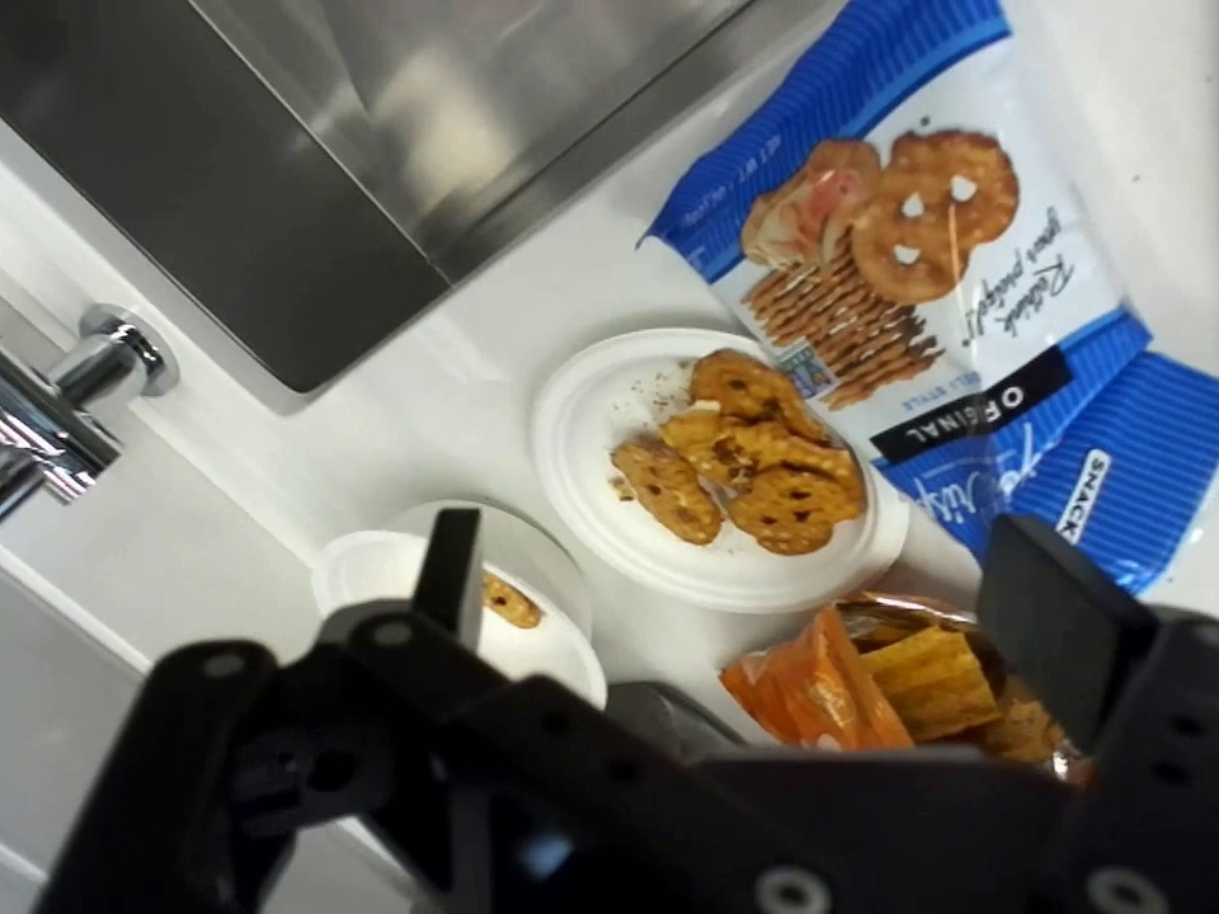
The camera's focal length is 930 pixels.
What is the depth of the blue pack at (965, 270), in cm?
23.1
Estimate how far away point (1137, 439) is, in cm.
23.3
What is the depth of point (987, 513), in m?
0.246
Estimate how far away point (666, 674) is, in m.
0.495
